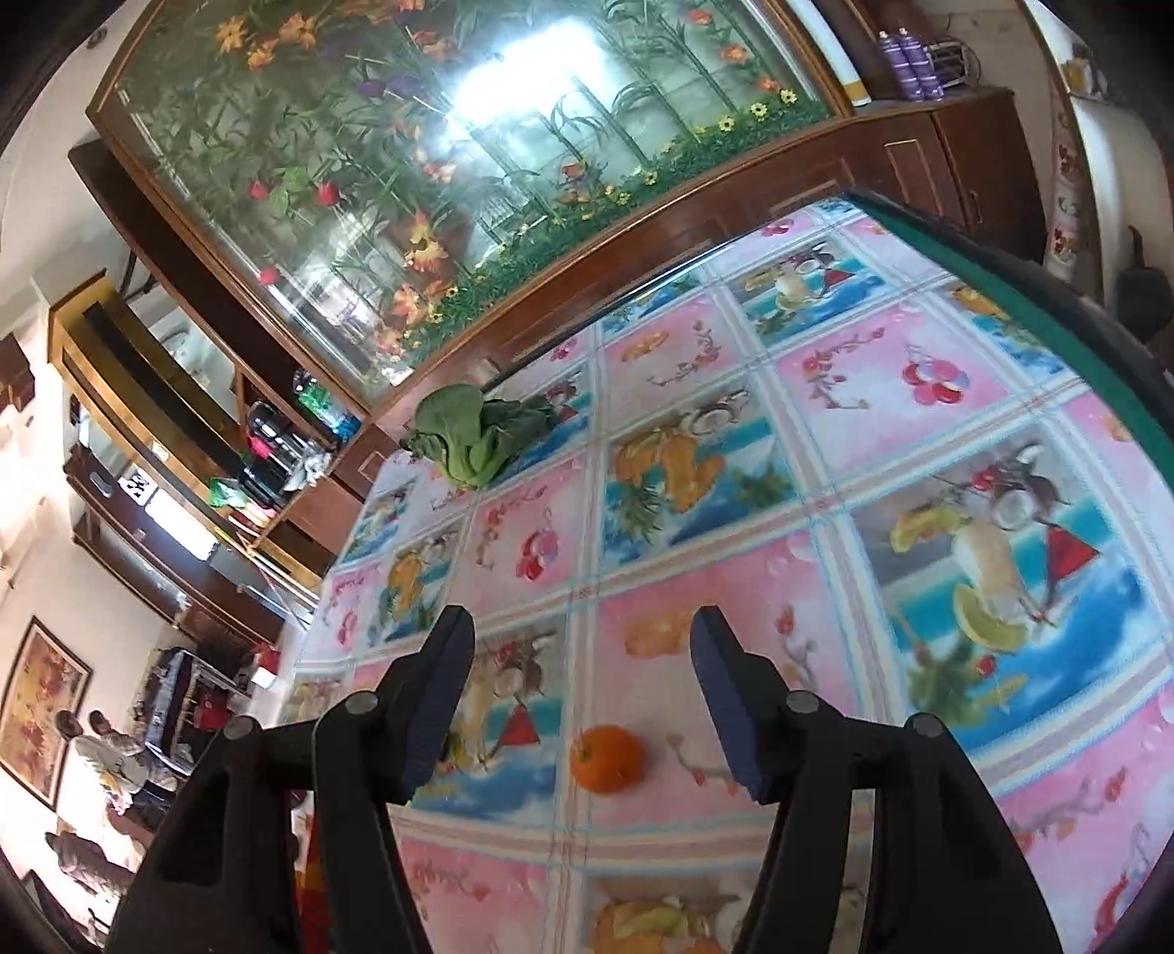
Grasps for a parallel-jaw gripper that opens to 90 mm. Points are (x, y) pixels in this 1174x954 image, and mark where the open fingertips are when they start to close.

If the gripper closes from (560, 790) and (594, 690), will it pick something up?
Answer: No

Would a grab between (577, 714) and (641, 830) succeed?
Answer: Yes

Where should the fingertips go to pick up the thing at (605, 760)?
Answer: [[595, 817], [634, 709]]

